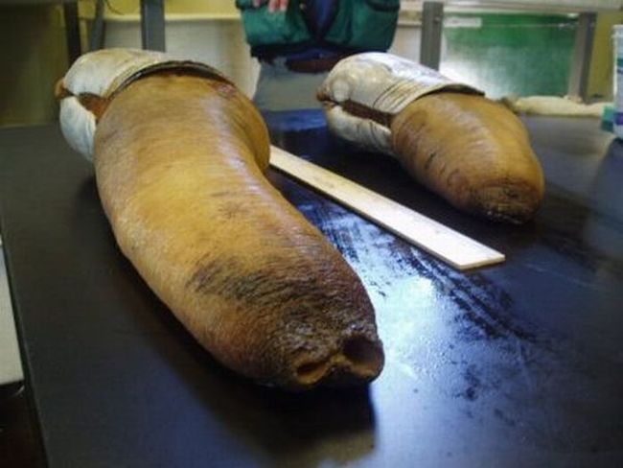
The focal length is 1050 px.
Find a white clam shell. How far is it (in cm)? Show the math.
Pixel: (107, 83)
Endpoints: (59, 116), (163, 53)
Span in the image = √((163 - 59)² + (116 - 53)²) = 122 px
Actual span ≈ 11.4 cm
Depth = focal length × actual span / span in the image = 1050 × 11.4 / 122 = 98.1 cm
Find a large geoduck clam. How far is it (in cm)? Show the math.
Pixel: (215, 222)
Endpoints: (88, 55), (341, 383)
Span in the image = √((341 - 88)² + (383 - 55)²) = 414 px
Actual span ≈ 28.5 cm
Depth = focal length × actual span / span in the image = 1050 × 28.5 / 414 = 72.3 cm
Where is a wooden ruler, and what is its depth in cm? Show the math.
Pixel: (389, 215)
Endpoints: (270, 153), (502, 261)
Span in the image = √((502 - 270)² + (261 - 153)²) = 256 px
Actual span ≈ 22.0 cm
Depth = focal length × actual span / span in the image = 1050 × 22.0 / 256 = 90.2 cm
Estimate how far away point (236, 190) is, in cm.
74.3
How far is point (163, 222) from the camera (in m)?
0.732
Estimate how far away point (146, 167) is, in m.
0.789
